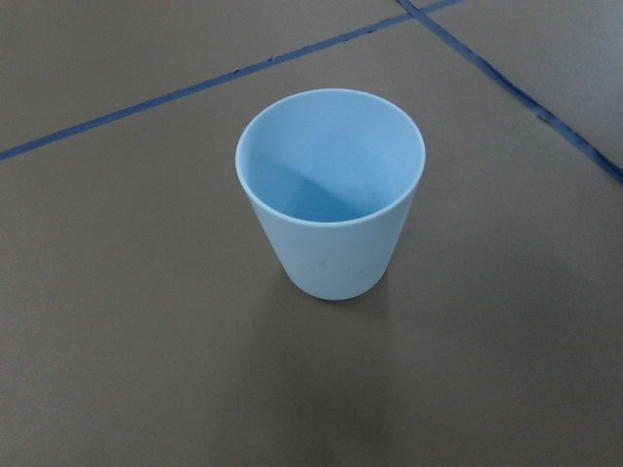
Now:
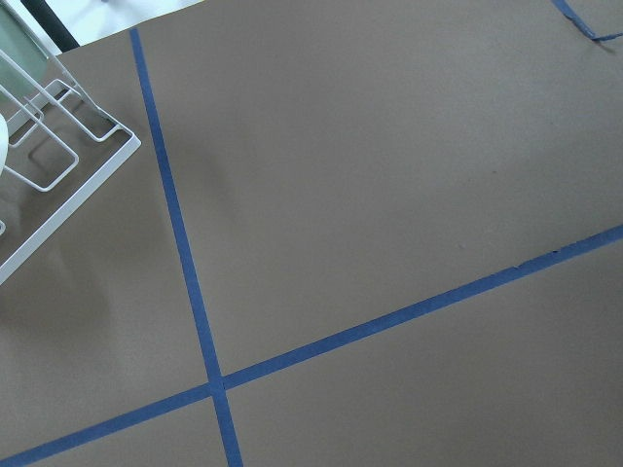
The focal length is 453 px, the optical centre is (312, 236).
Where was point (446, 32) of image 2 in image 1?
out of view
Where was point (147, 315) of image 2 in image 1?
out of view
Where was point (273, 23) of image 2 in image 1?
out of view
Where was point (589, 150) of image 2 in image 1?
out of view
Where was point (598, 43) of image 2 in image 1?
out of view
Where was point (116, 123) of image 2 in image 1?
out of view
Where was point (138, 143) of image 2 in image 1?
out of view
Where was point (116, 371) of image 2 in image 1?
out of view
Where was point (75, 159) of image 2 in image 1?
out of view
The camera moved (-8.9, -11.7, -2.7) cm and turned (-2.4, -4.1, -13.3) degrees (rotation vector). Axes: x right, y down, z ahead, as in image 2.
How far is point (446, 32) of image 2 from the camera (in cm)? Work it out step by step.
In image 1: out of view, so can't triangulate
Estimated depth: about 43.1 cm
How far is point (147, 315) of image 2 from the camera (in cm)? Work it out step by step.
In image 1: out of view, so can't triangulate
Estimated depth: about 35.9 cm
